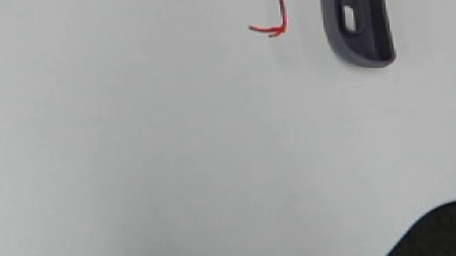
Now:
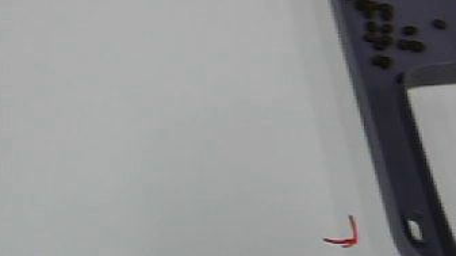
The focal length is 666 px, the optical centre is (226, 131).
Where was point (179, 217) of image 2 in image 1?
out of view
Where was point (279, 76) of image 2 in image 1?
out of view
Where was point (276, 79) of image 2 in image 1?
out of view
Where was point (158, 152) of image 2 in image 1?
out of view
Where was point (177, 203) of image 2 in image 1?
out of view
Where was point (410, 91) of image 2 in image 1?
out of view
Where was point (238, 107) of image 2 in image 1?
out of view
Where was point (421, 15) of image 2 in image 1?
out of view
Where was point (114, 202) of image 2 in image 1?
out of view
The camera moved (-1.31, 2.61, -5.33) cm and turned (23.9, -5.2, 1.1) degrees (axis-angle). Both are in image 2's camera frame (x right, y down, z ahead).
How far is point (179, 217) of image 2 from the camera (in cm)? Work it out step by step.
In image 1: out of view, so can't triangulate
Depth by eye ≈ 39.6 cm
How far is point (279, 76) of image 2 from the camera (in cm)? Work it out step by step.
In image 1: out of view, so can't triangulate
Depth by eye ≈ 45.3 cm
